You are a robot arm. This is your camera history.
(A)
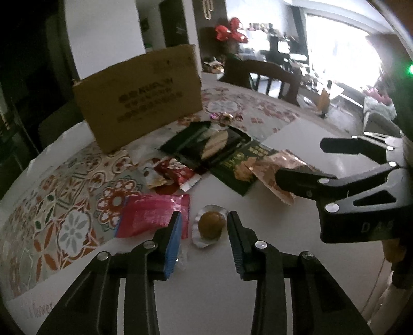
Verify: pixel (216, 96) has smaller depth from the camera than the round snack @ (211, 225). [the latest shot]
Nope
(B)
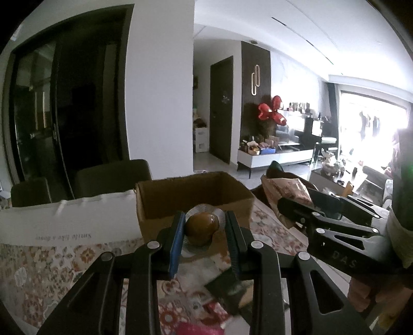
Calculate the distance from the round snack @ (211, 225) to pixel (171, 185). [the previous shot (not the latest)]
About 3.1 inches
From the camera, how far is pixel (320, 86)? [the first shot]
About 57.9 inches
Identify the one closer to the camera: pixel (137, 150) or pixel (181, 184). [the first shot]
Pixel (181, 184)
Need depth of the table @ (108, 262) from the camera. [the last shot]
About 2.3 inches
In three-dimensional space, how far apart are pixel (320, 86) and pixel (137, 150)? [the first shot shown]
About 94.1 inches
